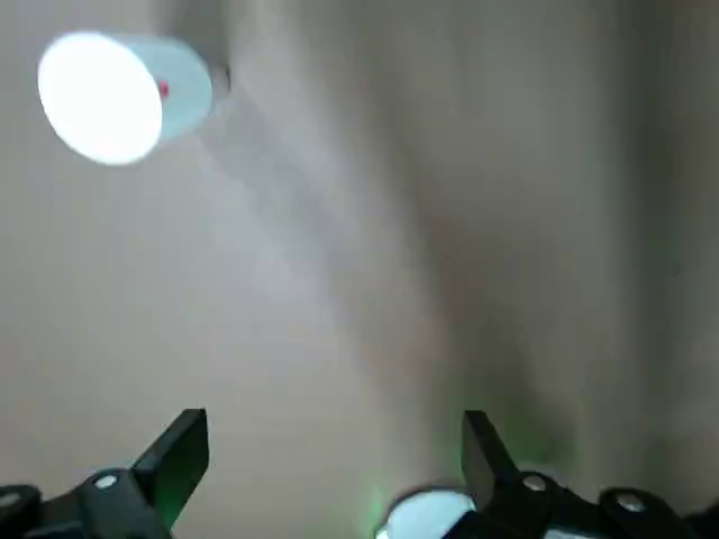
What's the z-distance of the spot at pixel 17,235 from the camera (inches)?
Approximately 16.8 in.

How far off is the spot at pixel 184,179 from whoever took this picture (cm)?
Approximately 41.5 cm.

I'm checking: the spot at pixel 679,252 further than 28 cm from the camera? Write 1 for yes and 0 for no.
1

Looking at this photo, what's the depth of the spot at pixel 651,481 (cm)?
Approximately 66.3 cm.

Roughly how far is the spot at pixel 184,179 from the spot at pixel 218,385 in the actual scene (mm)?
Approximately 252 mm.

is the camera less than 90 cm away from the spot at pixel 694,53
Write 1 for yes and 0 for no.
1

